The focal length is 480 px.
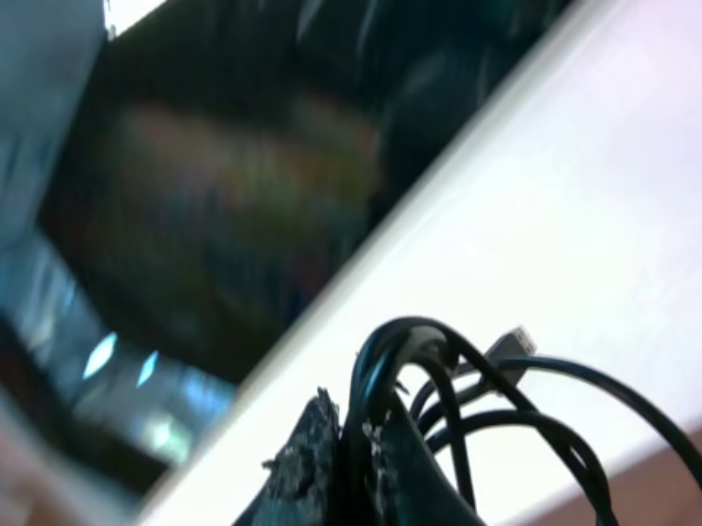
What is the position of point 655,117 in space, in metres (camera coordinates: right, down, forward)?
(0.263, -0.125, 0.407)

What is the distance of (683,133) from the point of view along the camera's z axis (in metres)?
0.41

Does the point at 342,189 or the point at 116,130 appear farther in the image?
the point at 116,130

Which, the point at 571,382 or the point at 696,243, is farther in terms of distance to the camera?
the point at 571,382

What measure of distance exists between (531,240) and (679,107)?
165mm

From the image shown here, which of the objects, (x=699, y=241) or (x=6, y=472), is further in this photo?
(x=6, y=472)

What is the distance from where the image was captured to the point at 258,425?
70.4cm

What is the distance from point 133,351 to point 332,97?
0.54m

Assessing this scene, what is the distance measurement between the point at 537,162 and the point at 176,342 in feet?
1.96

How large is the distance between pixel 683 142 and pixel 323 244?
0.39 metres

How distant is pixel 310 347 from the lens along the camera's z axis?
62.2 centimetres

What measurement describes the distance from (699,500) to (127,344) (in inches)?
31.39

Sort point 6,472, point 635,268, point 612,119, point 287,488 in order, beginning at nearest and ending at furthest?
point 287,488
point 612,119
point 635,268
point 6,472

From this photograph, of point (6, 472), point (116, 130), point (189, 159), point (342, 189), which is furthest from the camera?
point (6, 472)

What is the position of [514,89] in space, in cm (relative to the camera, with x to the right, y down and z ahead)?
(15.3, -16.2, 44.3)

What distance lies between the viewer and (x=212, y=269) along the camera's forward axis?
0.70 m

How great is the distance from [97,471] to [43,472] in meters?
0.12

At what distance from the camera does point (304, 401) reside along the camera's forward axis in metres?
0.66

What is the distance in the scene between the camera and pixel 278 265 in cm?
65.5

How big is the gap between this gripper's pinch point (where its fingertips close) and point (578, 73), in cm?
42.6

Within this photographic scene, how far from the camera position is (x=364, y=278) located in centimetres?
56.0

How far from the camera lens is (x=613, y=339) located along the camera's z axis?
1.604 feet

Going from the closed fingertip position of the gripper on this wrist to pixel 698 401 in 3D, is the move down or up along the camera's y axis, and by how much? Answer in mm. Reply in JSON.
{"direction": "down", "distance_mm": 107}

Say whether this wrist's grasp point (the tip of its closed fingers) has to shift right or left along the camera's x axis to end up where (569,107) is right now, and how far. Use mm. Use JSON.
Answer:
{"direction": "right", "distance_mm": 197}

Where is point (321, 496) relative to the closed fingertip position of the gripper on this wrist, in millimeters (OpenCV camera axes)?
(-3, -4, -33)

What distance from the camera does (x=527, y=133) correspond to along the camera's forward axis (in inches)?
17.49

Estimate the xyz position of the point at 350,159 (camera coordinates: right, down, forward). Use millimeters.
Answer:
(-1, -129, 594)
